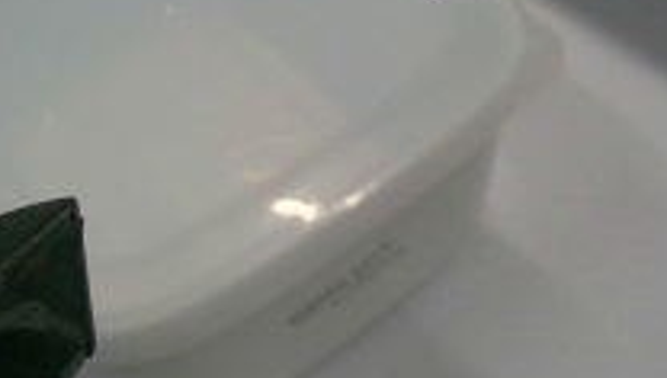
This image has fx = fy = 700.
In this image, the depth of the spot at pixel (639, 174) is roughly 7.4 inches.
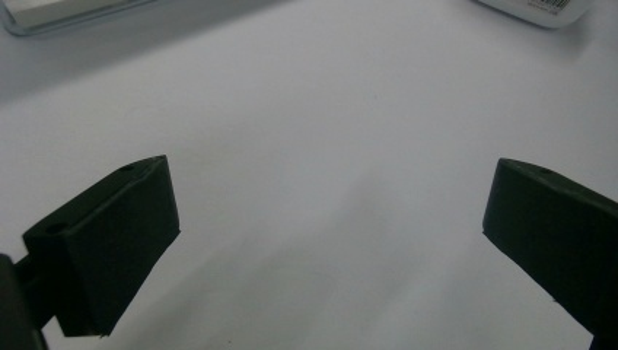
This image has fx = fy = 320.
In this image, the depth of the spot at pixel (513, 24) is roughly 11.0 inches.
